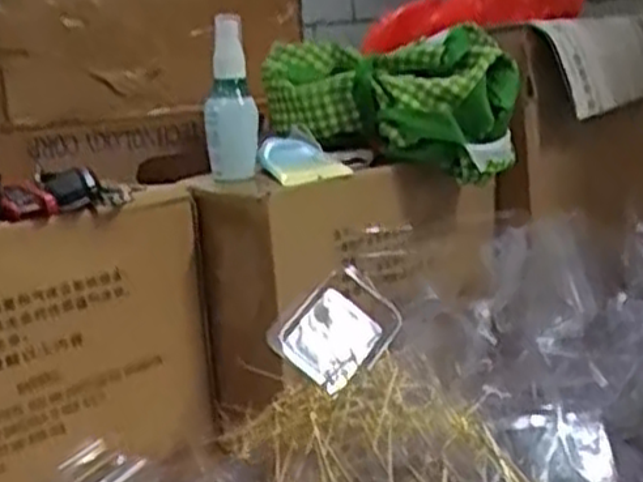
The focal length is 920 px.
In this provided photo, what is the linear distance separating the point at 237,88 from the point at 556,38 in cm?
29.0

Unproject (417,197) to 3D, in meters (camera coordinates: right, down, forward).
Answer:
(0.078, -0.035, 0.747)

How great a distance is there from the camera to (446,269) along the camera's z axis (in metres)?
0.75

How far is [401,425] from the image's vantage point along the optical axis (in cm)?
55.4

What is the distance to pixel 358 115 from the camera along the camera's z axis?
767mm

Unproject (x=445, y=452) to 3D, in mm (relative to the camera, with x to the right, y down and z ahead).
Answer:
(73, 125, 545)

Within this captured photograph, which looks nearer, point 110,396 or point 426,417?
point 426,417

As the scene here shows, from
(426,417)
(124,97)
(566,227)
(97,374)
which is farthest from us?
(124,97)

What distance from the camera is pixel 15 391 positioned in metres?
0.57

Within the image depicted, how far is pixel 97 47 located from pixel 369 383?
43.6 centimetres

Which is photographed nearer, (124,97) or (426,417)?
(426,417)

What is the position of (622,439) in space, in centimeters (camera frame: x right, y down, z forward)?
(21.9, 14.4, 67.6)

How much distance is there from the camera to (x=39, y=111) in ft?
2.65

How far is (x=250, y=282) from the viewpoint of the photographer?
662mm

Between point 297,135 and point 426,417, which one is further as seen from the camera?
point 297,135

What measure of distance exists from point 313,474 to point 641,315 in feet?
0.95

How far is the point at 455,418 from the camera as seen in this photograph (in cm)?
54.8

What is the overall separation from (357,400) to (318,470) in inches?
1.98

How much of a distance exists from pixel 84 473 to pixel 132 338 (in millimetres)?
94

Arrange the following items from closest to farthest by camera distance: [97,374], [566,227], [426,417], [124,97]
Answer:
[426,417]
[97,374]
[566,227]
[124,97]

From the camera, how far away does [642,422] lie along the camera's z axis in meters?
0.68

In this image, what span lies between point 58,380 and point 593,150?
1.776 ft

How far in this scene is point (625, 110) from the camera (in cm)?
88.7
